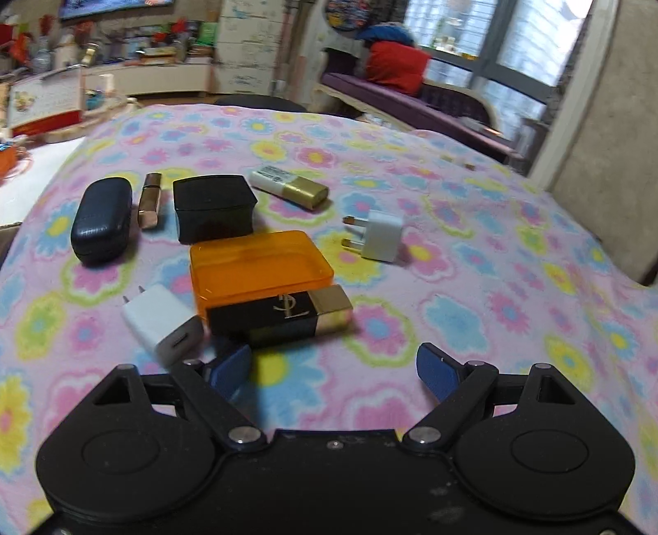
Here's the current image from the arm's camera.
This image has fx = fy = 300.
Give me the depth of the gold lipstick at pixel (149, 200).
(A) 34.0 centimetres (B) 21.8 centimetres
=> (B)
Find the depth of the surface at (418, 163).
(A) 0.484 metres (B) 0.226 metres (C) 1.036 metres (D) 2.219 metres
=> (A)
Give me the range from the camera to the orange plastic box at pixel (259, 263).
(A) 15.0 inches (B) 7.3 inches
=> (B)
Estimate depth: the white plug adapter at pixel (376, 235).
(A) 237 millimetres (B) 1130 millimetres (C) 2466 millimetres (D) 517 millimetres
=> (A)
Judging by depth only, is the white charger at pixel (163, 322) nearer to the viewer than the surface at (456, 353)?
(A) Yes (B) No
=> (A)
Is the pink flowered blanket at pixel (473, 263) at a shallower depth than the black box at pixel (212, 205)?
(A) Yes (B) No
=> (B)
